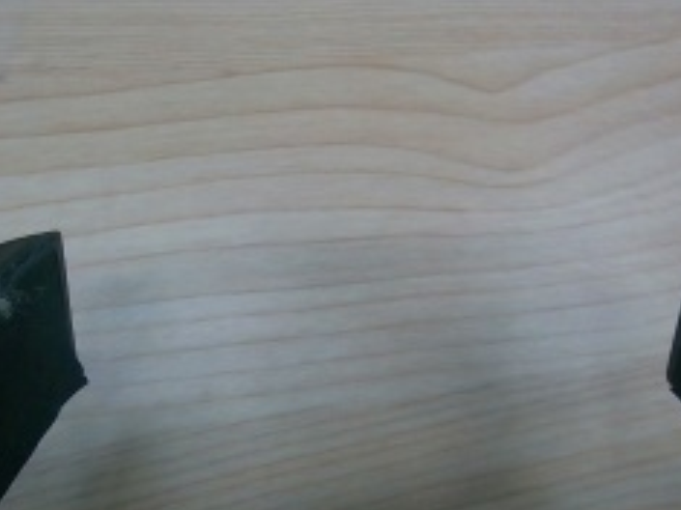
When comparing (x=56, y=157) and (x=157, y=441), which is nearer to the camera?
(x=157, y=441)

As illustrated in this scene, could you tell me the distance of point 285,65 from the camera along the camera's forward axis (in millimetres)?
158

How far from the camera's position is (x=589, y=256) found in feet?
0.46

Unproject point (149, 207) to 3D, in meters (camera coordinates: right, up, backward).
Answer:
(-0.041, 0.010, -0.133)

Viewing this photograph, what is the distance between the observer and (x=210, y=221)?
0.13m

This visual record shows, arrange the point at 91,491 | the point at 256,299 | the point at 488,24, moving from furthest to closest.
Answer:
the point at 488,24
the point at 256,299
the point at 91,491

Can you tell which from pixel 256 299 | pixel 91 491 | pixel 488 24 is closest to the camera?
pixel 91 491

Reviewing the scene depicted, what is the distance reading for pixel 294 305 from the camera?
12.6 centimetres

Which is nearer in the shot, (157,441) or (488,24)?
(157,441)

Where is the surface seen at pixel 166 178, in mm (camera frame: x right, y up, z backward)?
(-39, 17, -137)

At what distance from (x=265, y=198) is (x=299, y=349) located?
0.04 meters

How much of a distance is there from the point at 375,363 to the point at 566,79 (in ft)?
0.32

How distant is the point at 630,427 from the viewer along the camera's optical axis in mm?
122

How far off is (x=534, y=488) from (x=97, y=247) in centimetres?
9.6

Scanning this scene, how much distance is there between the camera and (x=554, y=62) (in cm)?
16.9

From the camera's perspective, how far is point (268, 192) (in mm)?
138

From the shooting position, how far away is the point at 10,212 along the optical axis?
0.13 m

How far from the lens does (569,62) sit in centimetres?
17.0

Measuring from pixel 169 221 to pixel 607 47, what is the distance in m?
0.13

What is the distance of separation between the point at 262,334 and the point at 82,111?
0.07 m

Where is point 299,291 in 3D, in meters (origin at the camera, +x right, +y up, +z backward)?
(-0.008, -0.007, -0.128)

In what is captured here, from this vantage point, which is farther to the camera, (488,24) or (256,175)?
(488,24)
